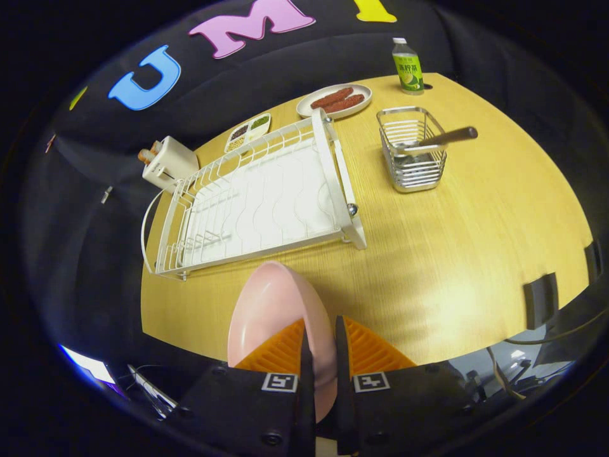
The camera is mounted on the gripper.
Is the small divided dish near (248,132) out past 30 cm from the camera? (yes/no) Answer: Yes.
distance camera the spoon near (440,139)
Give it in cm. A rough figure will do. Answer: 16 cm.
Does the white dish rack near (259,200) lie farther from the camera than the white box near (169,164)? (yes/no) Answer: No.
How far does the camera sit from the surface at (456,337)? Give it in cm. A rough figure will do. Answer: 16 cm.
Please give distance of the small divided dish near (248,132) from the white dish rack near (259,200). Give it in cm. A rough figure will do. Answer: 31 cm.
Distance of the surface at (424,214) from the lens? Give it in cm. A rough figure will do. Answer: 25 cm.
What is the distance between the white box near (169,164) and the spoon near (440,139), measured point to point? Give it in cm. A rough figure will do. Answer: 60 cm.
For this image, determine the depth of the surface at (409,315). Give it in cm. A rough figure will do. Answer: 20 cm.
